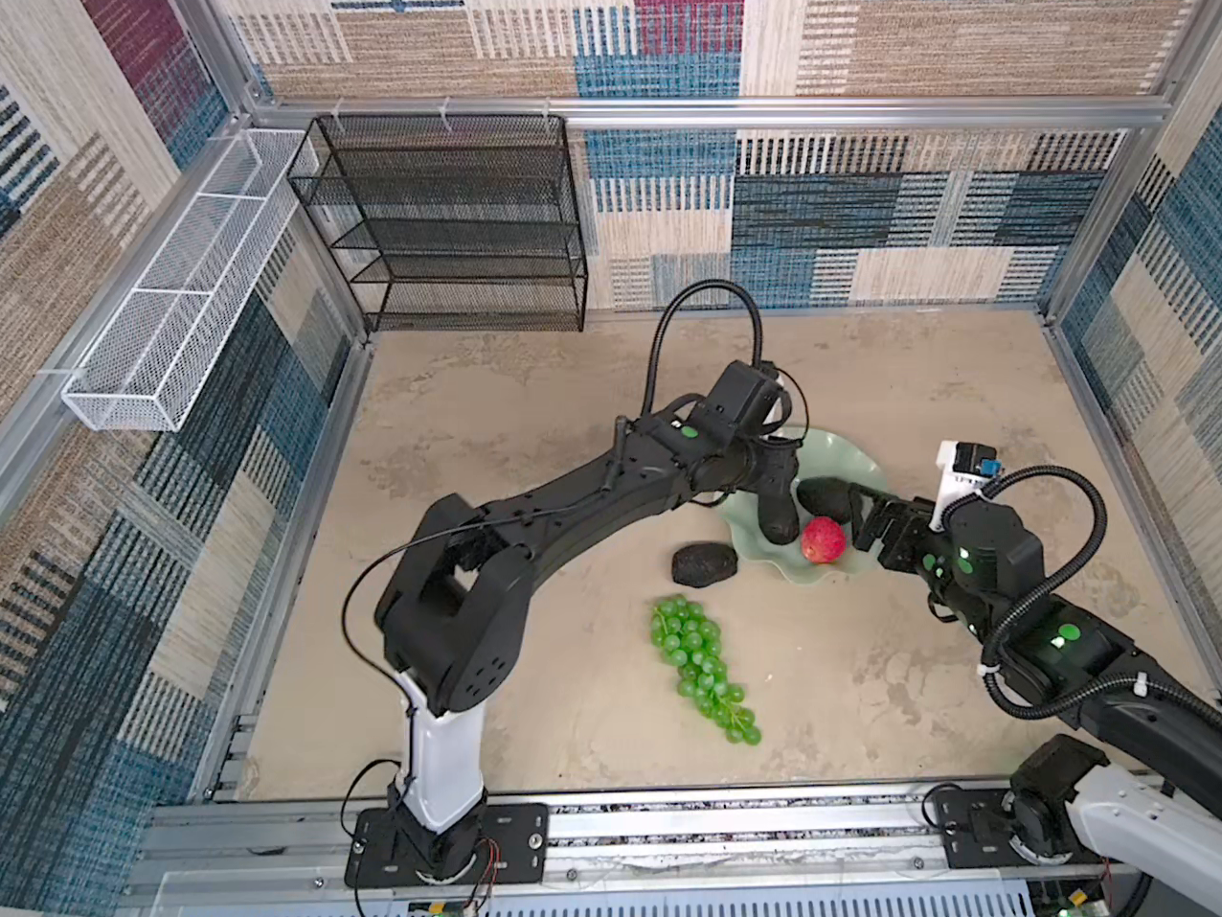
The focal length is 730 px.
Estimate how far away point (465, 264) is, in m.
1.190
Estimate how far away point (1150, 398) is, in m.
1.034
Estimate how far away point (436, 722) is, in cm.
52.6
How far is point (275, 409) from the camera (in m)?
1.025
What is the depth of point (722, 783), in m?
0.791
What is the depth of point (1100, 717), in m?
0.543
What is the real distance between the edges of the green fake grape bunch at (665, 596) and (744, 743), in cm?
18.1
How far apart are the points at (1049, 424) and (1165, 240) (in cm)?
29.4
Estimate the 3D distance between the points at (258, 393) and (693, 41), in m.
0.740
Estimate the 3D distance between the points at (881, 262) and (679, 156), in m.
0.393
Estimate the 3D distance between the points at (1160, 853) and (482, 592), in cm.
56.0
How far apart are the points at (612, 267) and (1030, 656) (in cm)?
83.3
